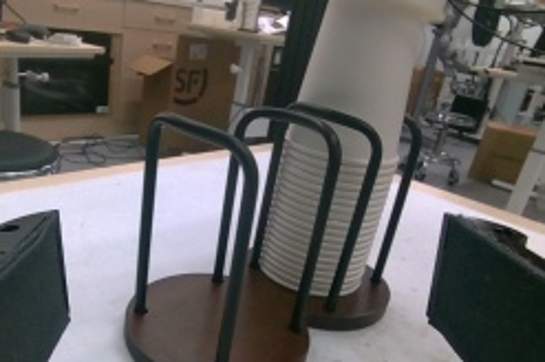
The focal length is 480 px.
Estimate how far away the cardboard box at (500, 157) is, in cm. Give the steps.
True size ≈ 39.8 cm
Edges: (492, 179), (513, 126)
Apparent size = √((513 - 492)² + (179 - 126)²) = 57 px
Depth = focal length · true size / apparent size = 480 · 39.8 / 57 = 335.2 cm
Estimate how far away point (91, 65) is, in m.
2.620
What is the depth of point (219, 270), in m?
0.311
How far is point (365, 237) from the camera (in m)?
0.306
